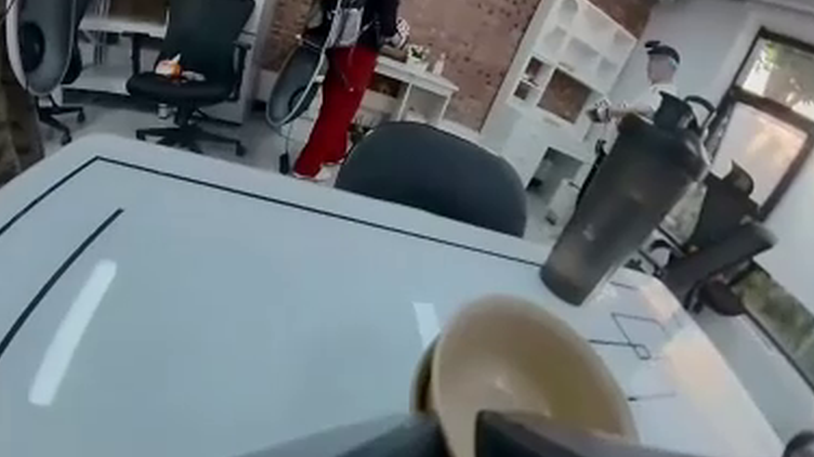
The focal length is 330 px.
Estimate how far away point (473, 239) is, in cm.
36.1
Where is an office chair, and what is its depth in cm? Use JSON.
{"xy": [431, 174], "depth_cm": 71.4}
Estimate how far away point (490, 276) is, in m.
0.317
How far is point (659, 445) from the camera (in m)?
0.215
